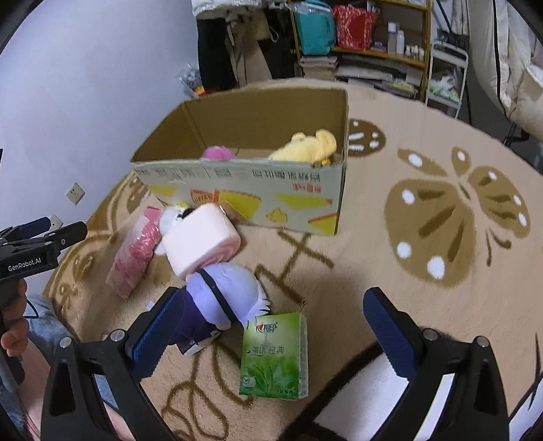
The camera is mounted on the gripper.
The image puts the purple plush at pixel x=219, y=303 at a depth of 17 centimetres.
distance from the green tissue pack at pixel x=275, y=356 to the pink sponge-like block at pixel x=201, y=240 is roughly 13 centimetres
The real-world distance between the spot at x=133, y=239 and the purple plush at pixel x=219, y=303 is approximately 18 centimetres.
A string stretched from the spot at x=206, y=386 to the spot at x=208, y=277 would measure 12 centimetres.
